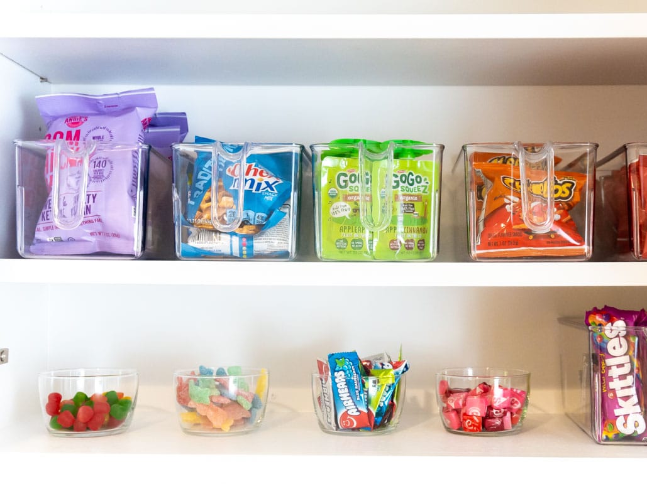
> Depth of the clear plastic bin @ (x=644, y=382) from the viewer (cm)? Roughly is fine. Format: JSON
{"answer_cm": 113}
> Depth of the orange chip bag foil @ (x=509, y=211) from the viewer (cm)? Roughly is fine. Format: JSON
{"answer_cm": 114}
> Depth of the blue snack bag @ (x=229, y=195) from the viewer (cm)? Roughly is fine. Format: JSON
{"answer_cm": 114}
